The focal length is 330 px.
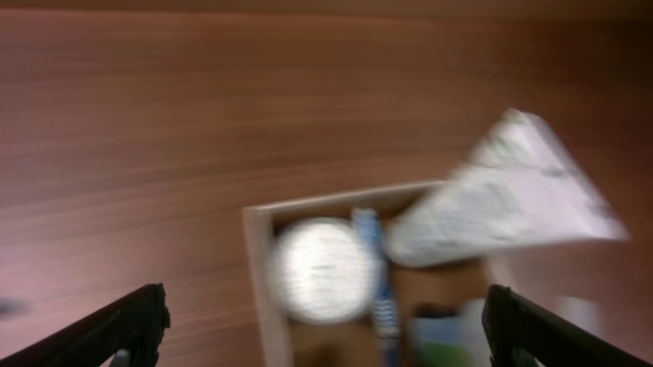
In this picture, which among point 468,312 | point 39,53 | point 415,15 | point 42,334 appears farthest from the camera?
point 415,15

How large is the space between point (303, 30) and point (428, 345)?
0.411 metres

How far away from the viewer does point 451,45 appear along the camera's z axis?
509 mm

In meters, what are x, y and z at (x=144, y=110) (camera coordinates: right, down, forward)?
(-0.203, -0.082, 0.365)

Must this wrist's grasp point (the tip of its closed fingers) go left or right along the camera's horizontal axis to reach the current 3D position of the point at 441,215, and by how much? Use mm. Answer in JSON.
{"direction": "right", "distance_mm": 86}

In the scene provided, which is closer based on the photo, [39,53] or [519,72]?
[39,53]

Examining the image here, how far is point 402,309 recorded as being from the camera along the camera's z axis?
33.8cm

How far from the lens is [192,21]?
42.3cm

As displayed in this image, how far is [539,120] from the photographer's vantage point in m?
0.488

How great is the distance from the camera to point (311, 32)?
45.9 centimetres

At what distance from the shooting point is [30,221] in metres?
0.301

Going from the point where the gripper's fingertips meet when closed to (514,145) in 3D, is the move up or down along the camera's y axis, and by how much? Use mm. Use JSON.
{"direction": "up", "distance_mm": 56}

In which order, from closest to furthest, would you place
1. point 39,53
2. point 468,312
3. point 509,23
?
point 468,312
point 39,53
point 509,23

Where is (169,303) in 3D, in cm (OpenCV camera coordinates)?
(-14.3, 10.8, 30.0)

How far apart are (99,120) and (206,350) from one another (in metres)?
0.261

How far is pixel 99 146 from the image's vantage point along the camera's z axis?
1.115ft

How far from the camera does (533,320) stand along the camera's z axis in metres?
0.073

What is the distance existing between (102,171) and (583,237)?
1.299ft

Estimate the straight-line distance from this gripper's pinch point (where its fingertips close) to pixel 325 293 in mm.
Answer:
167

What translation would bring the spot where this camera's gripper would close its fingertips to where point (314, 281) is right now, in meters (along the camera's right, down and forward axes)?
(-0.009, 0.042, 0.162)

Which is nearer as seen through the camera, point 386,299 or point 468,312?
point 468,312

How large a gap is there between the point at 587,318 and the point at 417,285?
0.215m

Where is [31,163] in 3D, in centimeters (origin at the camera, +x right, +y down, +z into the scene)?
(-28.9, -2.0, 32.0)

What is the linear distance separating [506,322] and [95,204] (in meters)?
0.358

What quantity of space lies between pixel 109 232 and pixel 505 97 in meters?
0.536

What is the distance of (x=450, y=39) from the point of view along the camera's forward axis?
0.513 m

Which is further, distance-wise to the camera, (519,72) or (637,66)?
(637,66)
